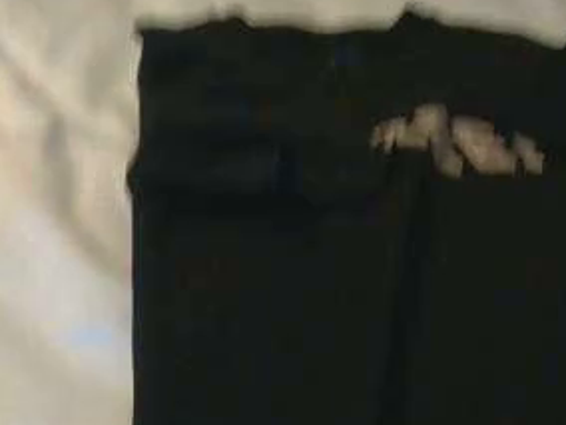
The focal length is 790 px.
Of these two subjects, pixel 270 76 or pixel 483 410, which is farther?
pixel 270 76

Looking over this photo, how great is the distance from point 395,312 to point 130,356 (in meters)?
0.135

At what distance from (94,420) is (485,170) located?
31.2 centimetres

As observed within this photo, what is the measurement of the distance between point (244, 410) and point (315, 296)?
87mm

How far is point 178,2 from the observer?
75.9 cm

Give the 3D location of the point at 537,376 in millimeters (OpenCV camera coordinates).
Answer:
(118, 78, 381)

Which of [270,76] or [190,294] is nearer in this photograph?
[190,294]

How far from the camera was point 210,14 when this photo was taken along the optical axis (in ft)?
2.410

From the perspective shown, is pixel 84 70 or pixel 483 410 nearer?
pixel 483 410

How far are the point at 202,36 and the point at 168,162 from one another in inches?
7.44

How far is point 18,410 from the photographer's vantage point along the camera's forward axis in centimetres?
33.5

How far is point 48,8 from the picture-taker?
0.720 m

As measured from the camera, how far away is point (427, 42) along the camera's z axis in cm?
66.9

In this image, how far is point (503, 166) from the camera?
1.774 feet

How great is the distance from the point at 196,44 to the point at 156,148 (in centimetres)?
16.1

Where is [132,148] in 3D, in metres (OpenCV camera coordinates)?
(-0.101, -0.042, 0.524)

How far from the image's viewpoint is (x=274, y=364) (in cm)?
36.5

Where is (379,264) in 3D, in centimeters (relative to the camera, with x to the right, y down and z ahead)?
(5.1, 2.9, 43.2)

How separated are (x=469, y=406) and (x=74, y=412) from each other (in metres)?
0.178

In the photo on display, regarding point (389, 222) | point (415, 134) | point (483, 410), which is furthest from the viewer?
point (415, 134)

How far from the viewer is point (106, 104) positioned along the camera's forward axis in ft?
1.912

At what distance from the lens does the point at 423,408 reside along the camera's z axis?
35.4 cm

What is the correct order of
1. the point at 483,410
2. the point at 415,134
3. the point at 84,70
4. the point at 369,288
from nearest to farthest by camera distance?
the point at 483,410
the point at 369,288
the point at 415,134
the point at 84,70
